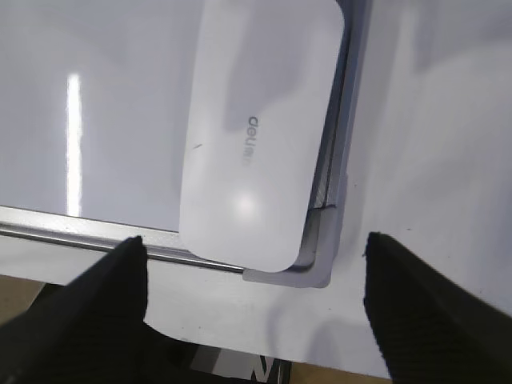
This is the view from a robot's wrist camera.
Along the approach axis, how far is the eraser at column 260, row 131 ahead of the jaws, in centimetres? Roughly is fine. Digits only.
7
